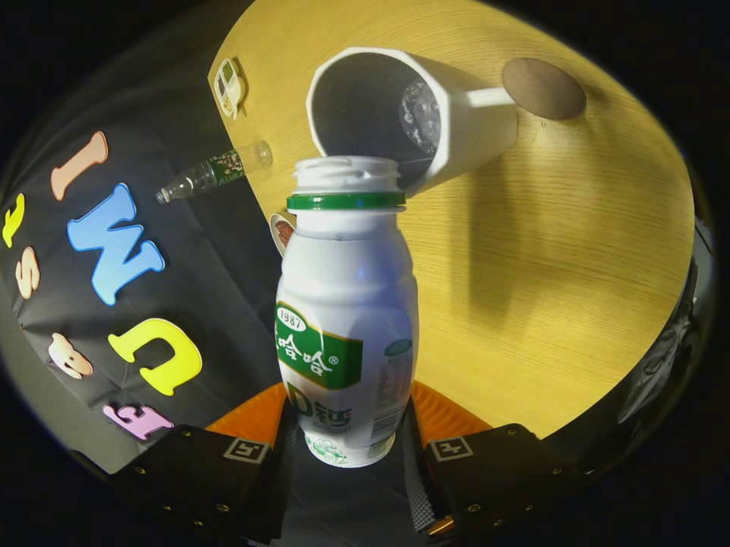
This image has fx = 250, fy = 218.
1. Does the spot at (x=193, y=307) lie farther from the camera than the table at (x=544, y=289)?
yes
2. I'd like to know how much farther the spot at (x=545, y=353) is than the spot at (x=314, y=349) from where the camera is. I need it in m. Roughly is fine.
around 0.08 m
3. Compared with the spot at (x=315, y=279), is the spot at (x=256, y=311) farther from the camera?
yes
